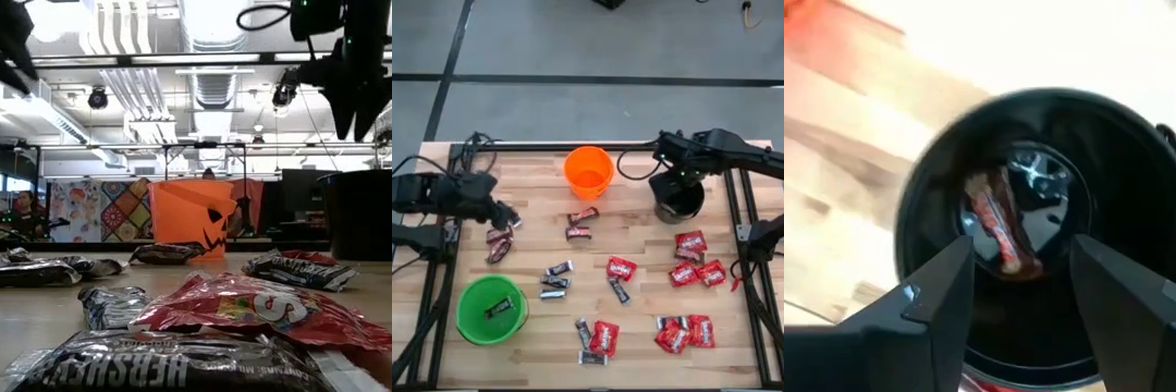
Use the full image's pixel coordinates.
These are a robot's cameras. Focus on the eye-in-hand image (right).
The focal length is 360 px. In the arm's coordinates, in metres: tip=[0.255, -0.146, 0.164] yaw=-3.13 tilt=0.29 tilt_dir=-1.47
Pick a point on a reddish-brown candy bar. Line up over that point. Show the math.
Reddish-brown candy bar: at (1002, 226)
Where the gripper would land: (1018, 205)
Offset right in the picture ≈ -0.012 m
Offset up in the picture ≈ -0.015 m
Picture right, in the arm's axes = (cos(yaw), sin(yaw)) = (cos(-3.13), sin(-3.13)) = (-1.000, -0.012)
Picture up, in the arm's axes = (-sin(yaw), cos(yaw)) = (0.012, -1.000)
Move = offset right × picture right + offset up × picture up = -0.012 × (-1.000, -0.012) + (-0.015) × (0.012, -1.000) = (0.012, 0.015) m
New position = tip + move = (0.255, -0.146) + (0.012, 0.015) = (0.267, -0.131) m
Distance to move = √(0.012² + 0.015²) = 0.019 m
Lined up before moving (within 0.02 m)? 0.019 < 0.02, so yes
